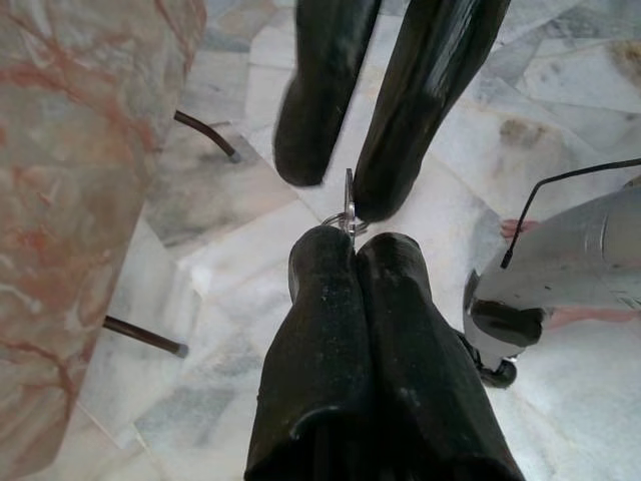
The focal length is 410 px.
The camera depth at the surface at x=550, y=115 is 39.9 inches.
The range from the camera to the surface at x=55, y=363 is 20.2 inches.
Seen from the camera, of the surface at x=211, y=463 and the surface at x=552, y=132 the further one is the surface at x=552, y=132.
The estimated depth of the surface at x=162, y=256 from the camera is 34.4 inches.
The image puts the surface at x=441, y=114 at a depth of 3.1 inches.
